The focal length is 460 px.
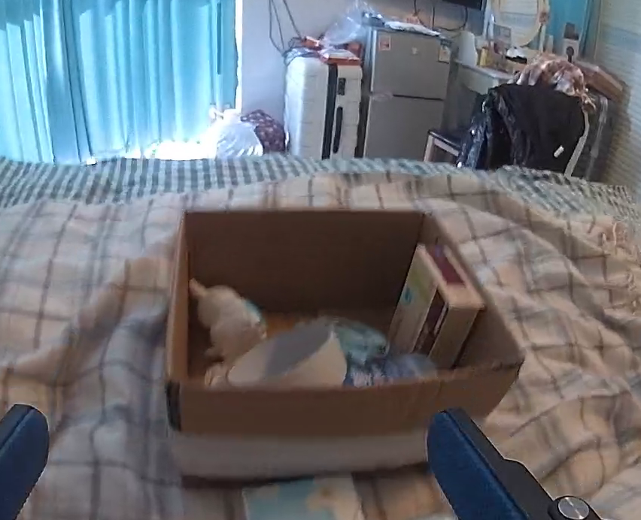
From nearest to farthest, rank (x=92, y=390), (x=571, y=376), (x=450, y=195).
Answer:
(x=92, y=390) < (x=571, y=376) < (x=450, y=195)

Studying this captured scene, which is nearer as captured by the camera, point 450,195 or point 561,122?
point 450,195

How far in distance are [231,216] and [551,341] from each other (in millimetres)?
332

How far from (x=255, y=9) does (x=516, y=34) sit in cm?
144.7

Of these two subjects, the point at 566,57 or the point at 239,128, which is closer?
the point at 239,128

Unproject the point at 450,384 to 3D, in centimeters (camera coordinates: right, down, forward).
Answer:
(7.6, 7.0, 25.2)

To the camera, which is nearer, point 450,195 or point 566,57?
point 450,195

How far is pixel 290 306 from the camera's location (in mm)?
432

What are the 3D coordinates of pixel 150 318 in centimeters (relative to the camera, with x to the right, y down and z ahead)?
(-14.6, 5.1, 37.9)

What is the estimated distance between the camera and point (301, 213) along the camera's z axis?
1.258 feet

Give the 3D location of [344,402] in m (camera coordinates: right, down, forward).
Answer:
(0.014, 0.075, 0.239)

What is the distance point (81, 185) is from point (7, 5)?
1.31 metres

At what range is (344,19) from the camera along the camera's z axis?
2.07m

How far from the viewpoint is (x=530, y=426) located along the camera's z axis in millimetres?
324

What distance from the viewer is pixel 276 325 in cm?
41.4

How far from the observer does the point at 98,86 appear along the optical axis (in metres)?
2.06

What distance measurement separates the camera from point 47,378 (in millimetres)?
312

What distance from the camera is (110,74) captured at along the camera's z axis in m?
2.05

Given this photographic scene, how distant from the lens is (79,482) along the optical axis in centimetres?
25.5

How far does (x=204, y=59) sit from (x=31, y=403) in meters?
2.24

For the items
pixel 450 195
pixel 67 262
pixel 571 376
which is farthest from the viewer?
pixel 450 195

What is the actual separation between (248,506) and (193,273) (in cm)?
20.6

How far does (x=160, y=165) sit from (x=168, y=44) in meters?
1.77
